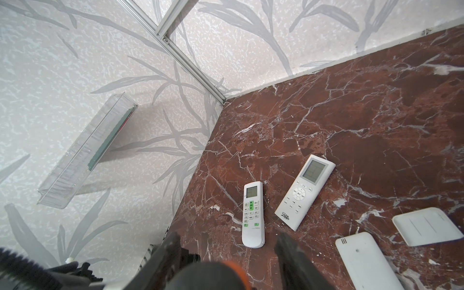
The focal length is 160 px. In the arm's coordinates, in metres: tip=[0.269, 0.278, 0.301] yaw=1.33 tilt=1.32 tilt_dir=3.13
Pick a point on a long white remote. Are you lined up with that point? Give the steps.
Long white remote: pixel (308, 183)
Going straight down, the gripper lands at: (350, 282)
Gap right in the image ~ -0.004 m
Gap up in the image ~ 0.158 m
Image right, in the arm's axes = (cos(yaw), sin(yaw)) = (cos(1.33), sin(1.33)) = (0.238, 0.971)
Image up, in the arm's axes = (-sin(yaw), cos(yaw)) = (-0.971, 0.238)
Move = gap right * image right + gap up * image up = -0.004 * (0.238, 0.971) + 0.158 * (-0.971, 0.238) = (-0.154, 0.034) m
Goal = tip + move = (0.269, 0.278) + (-0.154, 0.034) = (0.115, 0.312) m
Length of the move = sqrt((-0.154)**2 + 0.034**2) = 0.158 m
Lined up (within 0.02 m)? 0.158 >= 0.02, so no
